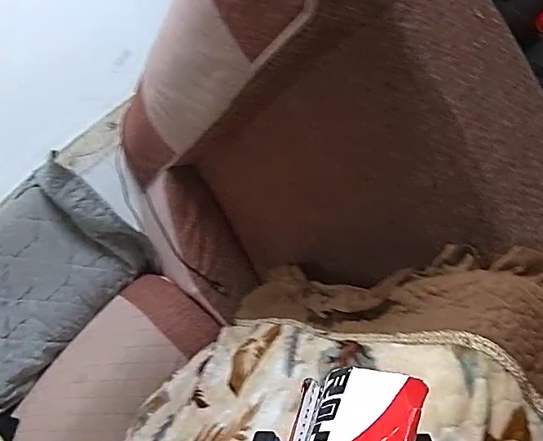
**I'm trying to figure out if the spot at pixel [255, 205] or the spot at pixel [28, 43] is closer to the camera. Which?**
The closer one is the spot at pixel [255, 205].

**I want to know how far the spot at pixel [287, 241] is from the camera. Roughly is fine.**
Maybe 0.90 metres.

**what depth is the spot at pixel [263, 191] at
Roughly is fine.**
Around 0.88 metres.

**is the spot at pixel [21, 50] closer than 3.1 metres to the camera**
Yes

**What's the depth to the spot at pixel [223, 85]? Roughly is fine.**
It's 0.65 metres away.

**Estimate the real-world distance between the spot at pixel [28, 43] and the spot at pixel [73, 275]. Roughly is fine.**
That's roughly 0.72 metres.

